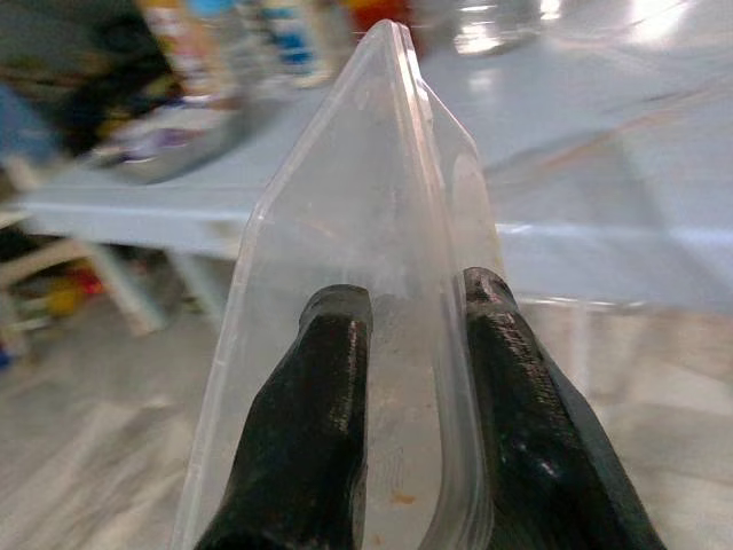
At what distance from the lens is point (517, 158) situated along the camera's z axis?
218 mm

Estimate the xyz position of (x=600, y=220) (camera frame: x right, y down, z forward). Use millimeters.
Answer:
(85, -18, 171)

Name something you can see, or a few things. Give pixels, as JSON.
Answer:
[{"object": "clear thin plastic container", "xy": [367, 275]}]

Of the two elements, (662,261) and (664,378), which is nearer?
(662,261)

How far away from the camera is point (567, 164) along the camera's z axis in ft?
0.665

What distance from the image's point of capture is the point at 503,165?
217mm

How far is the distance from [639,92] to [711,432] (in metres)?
0.831

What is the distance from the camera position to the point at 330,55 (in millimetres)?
441

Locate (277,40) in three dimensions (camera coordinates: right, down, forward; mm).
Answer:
(-85, -218, 446)

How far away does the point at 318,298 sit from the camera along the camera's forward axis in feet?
0.309

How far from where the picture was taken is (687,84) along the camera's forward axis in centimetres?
21.6

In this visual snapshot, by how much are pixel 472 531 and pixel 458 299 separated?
0.037 metres

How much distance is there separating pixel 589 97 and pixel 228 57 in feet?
1.245

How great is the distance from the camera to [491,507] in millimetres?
61

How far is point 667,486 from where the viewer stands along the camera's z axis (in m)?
0.787

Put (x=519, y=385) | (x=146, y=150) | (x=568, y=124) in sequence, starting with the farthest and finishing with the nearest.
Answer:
(x=146, y=150)
(x=568, y=124)
(x=519, y=385)

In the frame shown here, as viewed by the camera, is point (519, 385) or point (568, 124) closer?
point (519, 385)

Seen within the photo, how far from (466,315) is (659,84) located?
0.708 feet
